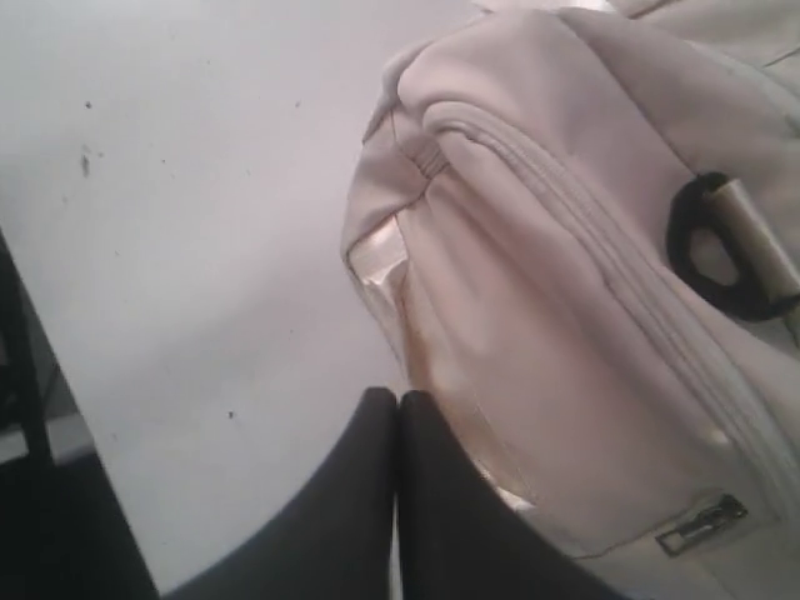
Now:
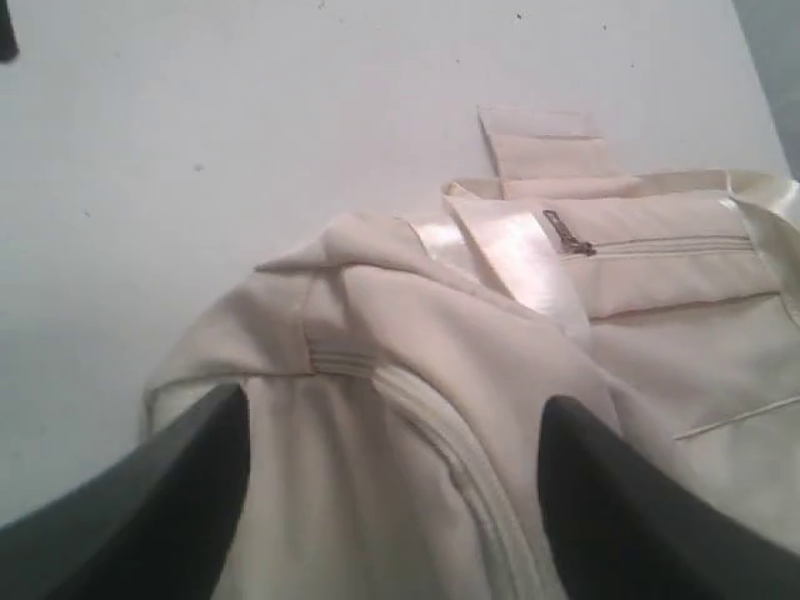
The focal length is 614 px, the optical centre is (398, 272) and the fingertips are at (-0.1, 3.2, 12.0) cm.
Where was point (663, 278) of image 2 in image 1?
out of view
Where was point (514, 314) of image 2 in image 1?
[497, 17]
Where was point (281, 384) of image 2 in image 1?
[419, 203]
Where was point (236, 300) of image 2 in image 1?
[363, 169]
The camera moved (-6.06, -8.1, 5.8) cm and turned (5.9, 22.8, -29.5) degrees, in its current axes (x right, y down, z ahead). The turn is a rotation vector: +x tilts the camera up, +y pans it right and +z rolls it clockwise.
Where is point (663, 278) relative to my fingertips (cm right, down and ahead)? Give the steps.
In image 1: out of view, so can't triangulate
Depth by eye ≈ 32.5 cm
Right of the camera = (x - centre x) * depth / focal length = (663 - 398) * 32.5 / 614 = 14.0 cm
Down from the camera = (y - centre y) * depth / focal length = (278 - 272) * 32.5 / 614 = 0.3 cm
From the fingertips = (right, down, depth) - fingertips = (14.0, 0.3, 32.5) - (-0.1, 3.2, 12.0) = (14.1, -2.9, 20.5) cm
Is that point where the fingertips would close? no
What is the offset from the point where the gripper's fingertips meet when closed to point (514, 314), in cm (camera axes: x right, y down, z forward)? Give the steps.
In image 1: (497, 17)
Lens distortion: small
With the camera's turn undone = (497, 17) rotated by (-5.9, -22.8, 29.5) degrees = (353, 107)
Shift in y = 107 - 314 = -207 px
Pixels from centre = 107 - 272 = -165 px
Depth = (focal length * move down - pixels from centre * move ahead) / shift = (614 * (-8.1) - (-165) * 5.8) / (-207) = (-4973.4 - (-957)) / (-207) = -4016.4 / (-207) = 19.4 cm
Right of the camera = (x - centre x) * depth / focal length = (514 - 398) * 19.4 / 614 = 3.7 cm
Down from the camera = (y - centre y) * depth / focal length = (314 - 272) * 19.4 / 614 = 1.3 cm
From the fingertips = (right, down, depth) - fingertips = (3.7, 1.3, 19.4) - (-0.1, 3.2, 12.0) = (3.8, -1.9, 7.4) cm
Is that point where the fingertips would close? no
